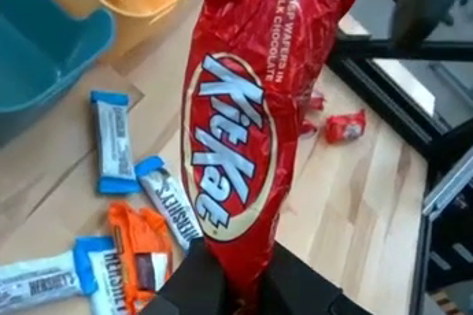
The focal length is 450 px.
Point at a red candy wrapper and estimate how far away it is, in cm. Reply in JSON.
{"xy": [252, 149], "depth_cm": 8.1}
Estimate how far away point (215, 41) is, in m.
0.081
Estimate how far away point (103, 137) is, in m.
0.358
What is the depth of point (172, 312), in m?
0.068
